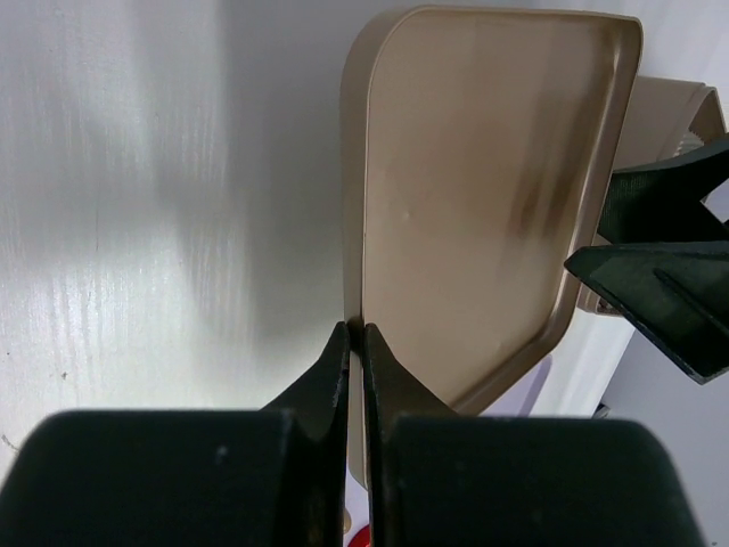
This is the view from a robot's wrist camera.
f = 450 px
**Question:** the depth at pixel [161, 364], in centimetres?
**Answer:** about 18.2 cm

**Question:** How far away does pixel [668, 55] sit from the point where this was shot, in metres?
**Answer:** about 0.387 m

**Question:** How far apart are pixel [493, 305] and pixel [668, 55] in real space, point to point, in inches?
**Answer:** about 12.8 in

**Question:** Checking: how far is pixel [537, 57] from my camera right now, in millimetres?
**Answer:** about 185 mm

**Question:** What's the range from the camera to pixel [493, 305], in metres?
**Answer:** about 0.235 m

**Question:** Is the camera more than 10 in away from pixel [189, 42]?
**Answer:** no

